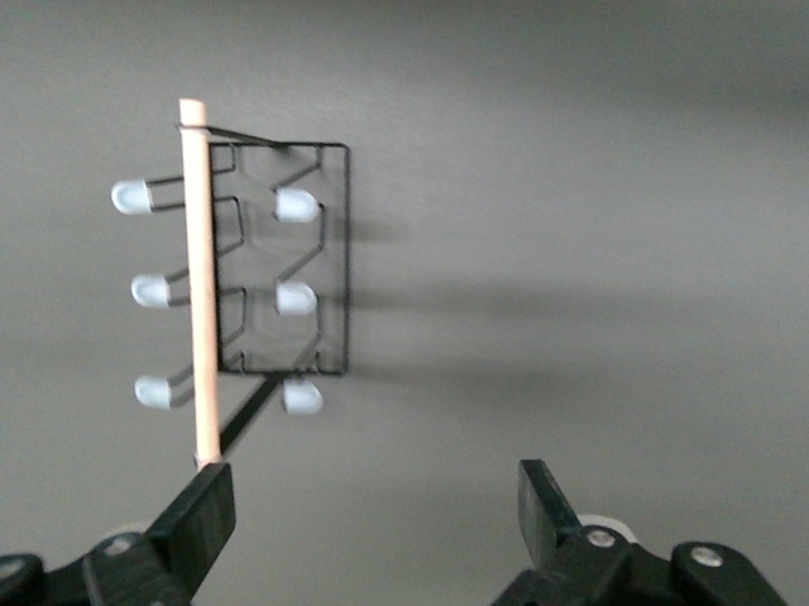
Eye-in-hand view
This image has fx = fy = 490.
Give the straight-line distance between the rack at x=330, y=253 and the tool tip. about 33.9 cm
